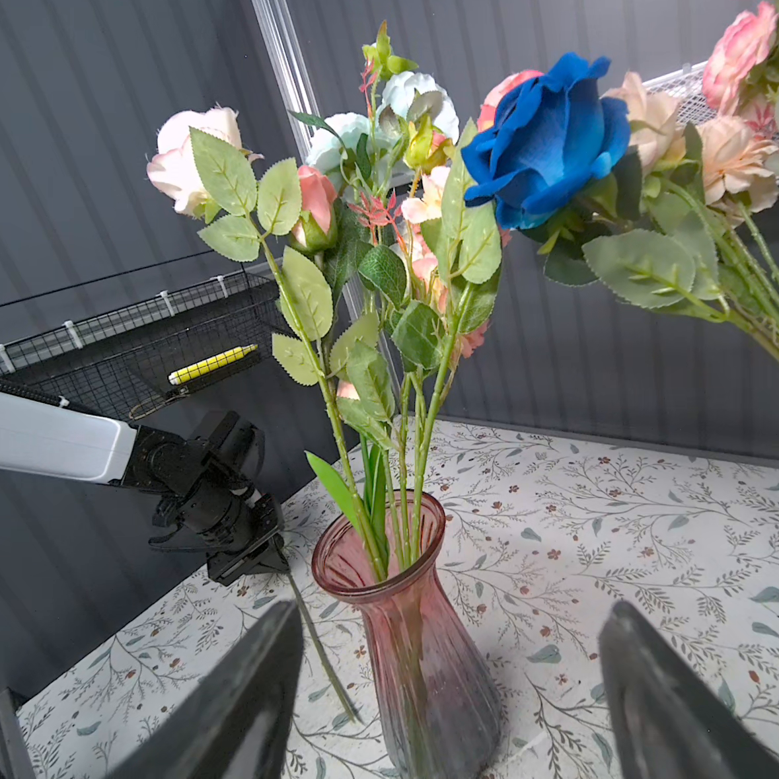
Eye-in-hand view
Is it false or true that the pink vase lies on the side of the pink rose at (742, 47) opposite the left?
False.

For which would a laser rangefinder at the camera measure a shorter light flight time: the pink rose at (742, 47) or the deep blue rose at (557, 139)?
The deep blue rose.

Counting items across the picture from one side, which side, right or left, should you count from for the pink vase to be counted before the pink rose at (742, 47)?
Left.

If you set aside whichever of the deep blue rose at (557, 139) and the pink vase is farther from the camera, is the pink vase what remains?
No.

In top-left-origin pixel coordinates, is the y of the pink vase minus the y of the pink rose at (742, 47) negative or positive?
Positive.

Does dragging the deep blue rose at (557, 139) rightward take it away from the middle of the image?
Yes.

